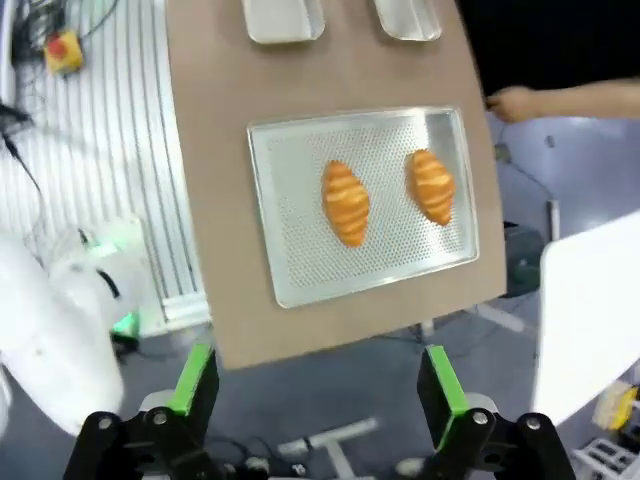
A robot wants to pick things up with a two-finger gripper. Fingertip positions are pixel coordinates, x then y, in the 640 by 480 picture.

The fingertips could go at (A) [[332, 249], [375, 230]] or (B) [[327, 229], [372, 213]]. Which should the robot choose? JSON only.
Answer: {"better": "B", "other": "off_balance"}

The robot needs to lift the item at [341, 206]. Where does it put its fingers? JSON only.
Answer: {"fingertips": [[321, 220], [371, 215]]}

